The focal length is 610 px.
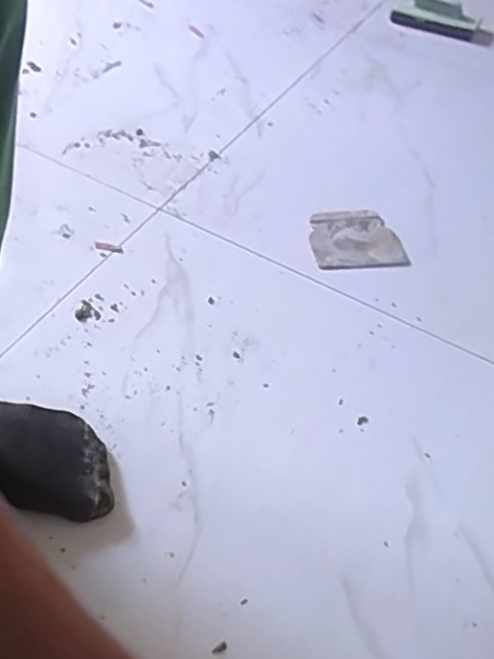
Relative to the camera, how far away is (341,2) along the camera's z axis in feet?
4.031

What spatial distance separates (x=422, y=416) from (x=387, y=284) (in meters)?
0.189

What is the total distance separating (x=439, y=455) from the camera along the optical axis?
597 millimetres

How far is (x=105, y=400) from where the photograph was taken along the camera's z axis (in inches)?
23.28

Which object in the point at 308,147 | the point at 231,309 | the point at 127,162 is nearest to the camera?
the point at 231,309

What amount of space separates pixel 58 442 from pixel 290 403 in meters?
0.235

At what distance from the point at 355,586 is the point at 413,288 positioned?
0.383m

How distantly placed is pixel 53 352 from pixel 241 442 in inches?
8.56

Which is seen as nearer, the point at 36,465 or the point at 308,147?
the point at 36,465

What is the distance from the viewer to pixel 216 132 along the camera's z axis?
92.6cm

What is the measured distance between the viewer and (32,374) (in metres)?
0.603

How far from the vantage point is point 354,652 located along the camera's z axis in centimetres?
46.2

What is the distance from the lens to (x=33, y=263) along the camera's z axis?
0.714 metres

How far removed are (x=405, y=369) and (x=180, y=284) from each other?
269 mm

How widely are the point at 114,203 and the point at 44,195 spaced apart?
8.8cm

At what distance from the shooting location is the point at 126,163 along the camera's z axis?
868 millimetres

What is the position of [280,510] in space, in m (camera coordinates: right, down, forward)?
(0.031, 0.165, 0.542)

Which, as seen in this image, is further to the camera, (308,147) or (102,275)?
(308,147)

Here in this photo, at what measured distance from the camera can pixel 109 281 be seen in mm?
701

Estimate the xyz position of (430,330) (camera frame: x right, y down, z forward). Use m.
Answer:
(0.208, 0.005, 0.719)

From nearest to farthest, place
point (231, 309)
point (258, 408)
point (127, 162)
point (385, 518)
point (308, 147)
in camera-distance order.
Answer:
point (385, 518), point (258, 408), point (231, 309), point (127, 162), point (308, 147)

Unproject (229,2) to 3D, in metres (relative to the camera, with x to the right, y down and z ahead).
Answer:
(-0.037, -0.597, 1.236)

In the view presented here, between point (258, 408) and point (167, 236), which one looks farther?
point (167, 236)
